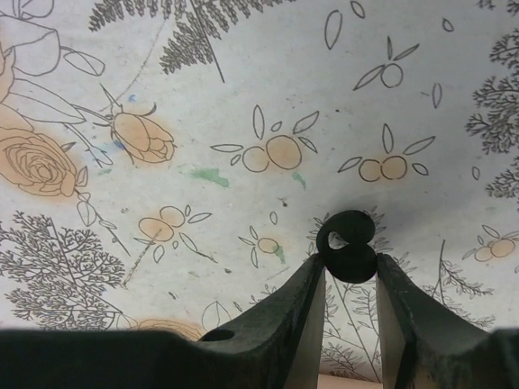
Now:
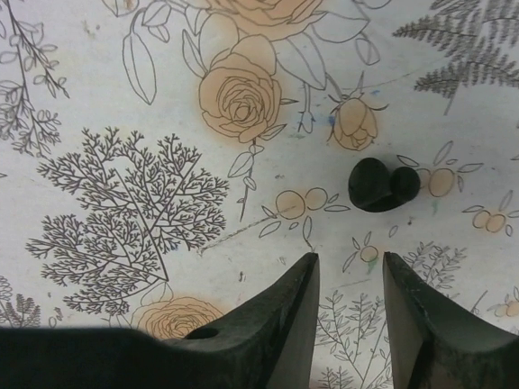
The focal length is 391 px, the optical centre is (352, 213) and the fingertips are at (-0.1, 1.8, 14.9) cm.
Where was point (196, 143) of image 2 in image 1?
[39, 210]
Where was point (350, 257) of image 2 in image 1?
[252, 253]
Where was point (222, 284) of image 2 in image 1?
[163, 304]
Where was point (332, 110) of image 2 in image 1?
[110, 134]
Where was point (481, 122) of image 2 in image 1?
[275, 66]
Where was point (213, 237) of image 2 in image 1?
[122, 273]
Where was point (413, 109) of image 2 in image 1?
[184, 94]
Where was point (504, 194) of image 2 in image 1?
[378, 132]
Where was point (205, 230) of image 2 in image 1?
[112, 271]
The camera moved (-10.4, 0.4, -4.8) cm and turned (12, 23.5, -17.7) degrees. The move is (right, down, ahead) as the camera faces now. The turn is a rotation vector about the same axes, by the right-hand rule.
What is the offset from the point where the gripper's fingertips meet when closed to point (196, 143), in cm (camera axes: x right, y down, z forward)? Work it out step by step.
Same point in image 1: (39, 210)
Lens distortion: small
Corrected for the turn = (39, 210) rotated by (-12, -23.5, 17.7) degrees = (-361, 125)
Shift in x = -361 - 196 = -557 px
Pixels from centre = -361 - 352 = -713 px
Depth = (focal length · move right - pixels from centre · move ahead) / shift = (391 · (-10.4) - (-713) · (-4.8)) / (-557) = (-4066.4 - 3422.4) / (-557) = -7488.8 / (-557) = 13.4 cm
Right of the camera = (x - centre x) · depth / focal length = (196 - 352) · 13.4 / 391 = -5.3 cm
Down from the camera = (y - centre y) · depth / focal length = (143 - 213) · 13.4 / 391 = -2.4 cm
Offset = (right, down, depth) - fingertips = (-5.3, -2.4, 13.4) - (-0.1, 1.8, 14.9) = (-5.2, -4.2, -1.5) cm
Is that point where the fingertips would close? no
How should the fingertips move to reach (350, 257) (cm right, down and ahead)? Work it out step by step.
Same point in image 1: (252, 253)
Lens distortion: small
Corrected for the turn = (252, 253) rotated by (-12, -23.5, 17.7) degrees = (16, 287)
Shift in x = 16 - 350 = -334 px
Pixels from centre = 16 - 352 = -336 px
Depth = (focal length · move right - pixels from centre · move ahead) / shift = (391 · (-10.4) - (-336) · (-4.8)) / (-334) = (-4066.4 - 1612.8) / (-334) = -5679.2 / (-334) = 17.0 cm
Right of the camera = (x - centre x) · depth / focal length = (350 - 352) · 17.0 / 391 = -0.1 cm
Down from the camera = (y - centre y) · depth / focal length = (257 - 213) · 17.0 / 391 = 1.9 cm
Offset = (right, down, depth) - fingertips = (-0.1, 1.9, 17.0) - (-0.1, 1.8, 14.9) = (0.0, 0.1, 2.1) cm
Is that point where the fingertips would close? maybe
